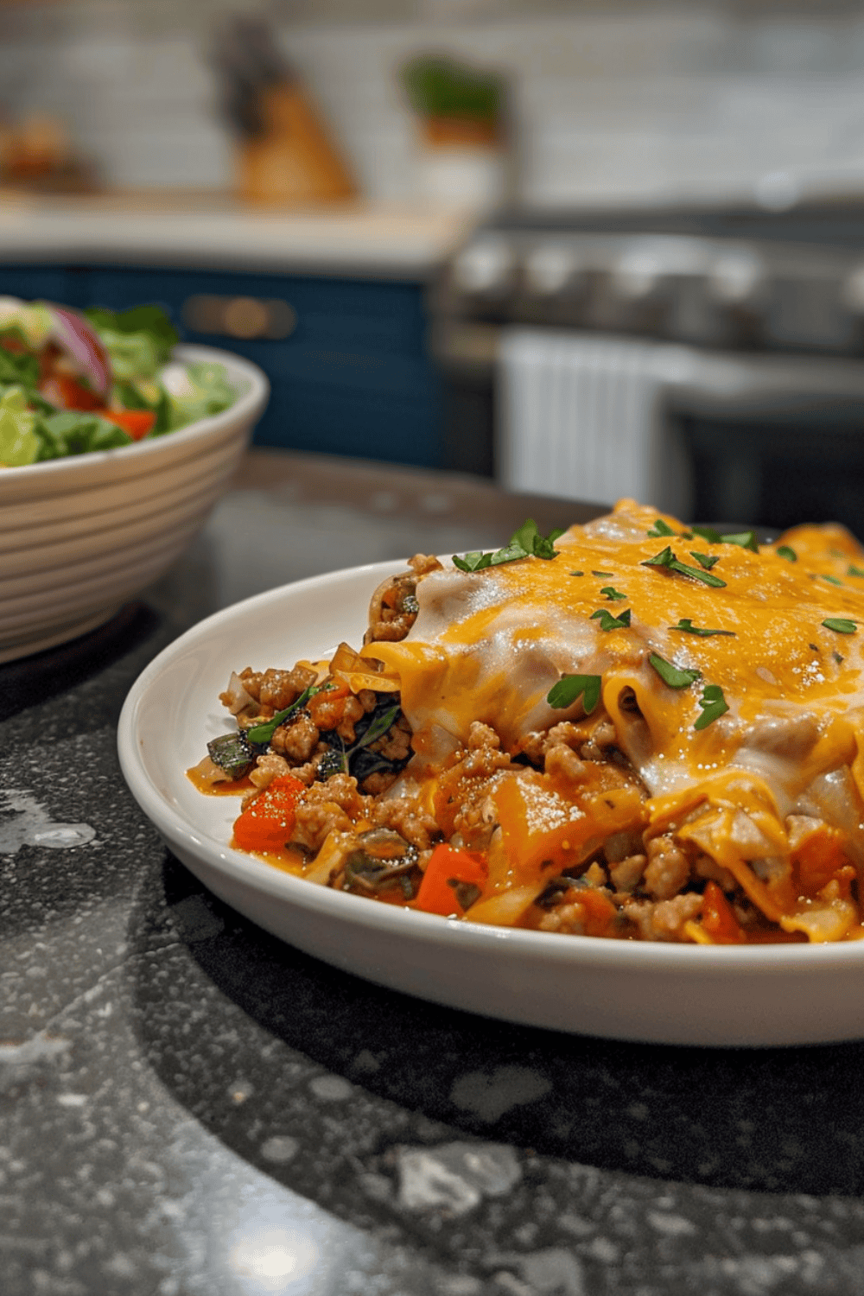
- Tell me which of the cabinet drawer handle and the knife block sits nearer to the lens.
A. the cabinet drawer handle
B. the knife block
- A. the cabinet drawer handle
- width check, the knife block vs 0.31 meters: is it wider
A. No
B. Yes
- A. No
